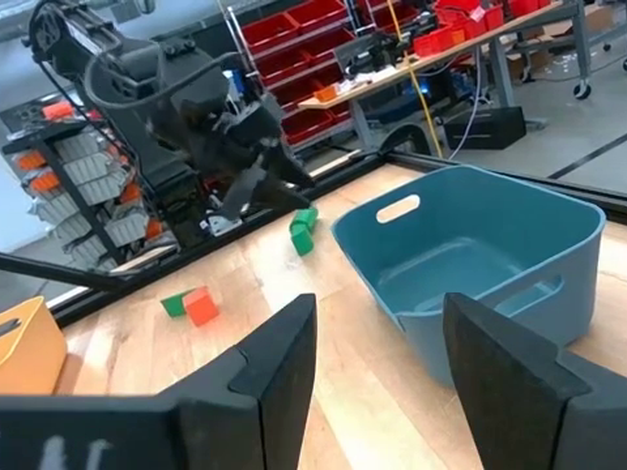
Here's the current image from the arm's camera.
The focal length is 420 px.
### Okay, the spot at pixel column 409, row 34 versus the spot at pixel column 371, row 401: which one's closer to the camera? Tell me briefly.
The nearer one is the spot at pixel column 371, row 401.

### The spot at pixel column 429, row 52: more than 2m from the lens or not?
yes

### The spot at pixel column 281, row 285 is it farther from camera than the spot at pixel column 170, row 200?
no

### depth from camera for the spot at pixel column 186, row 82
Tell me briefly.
About 0.44m from the camera.

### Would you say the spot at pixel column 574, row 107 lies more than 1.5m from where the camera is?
yes

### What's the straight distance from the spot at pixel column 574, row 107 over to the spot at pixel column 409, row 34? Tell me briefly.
Looks like 1.36m.

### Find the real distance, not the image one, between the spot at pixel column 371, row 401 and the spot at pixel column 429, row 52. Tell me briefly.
Estimated: 2.75m.

